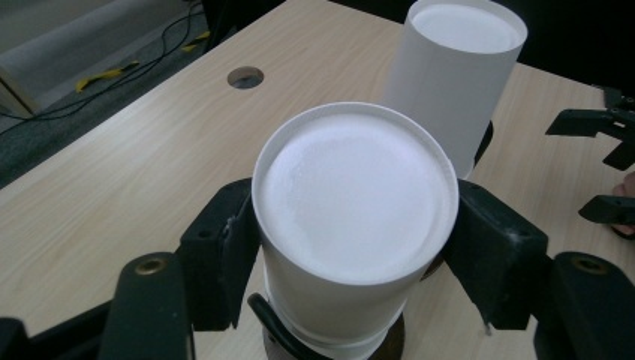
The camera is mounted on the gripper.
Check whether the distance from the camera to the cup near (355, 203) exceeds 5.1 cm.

yes

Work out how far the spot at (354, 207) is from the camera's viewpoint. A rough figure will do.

8 cm

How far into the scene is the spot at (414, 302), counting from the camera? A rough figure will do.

27 cm

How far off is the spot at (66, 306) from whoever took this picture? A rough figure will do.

26 cm

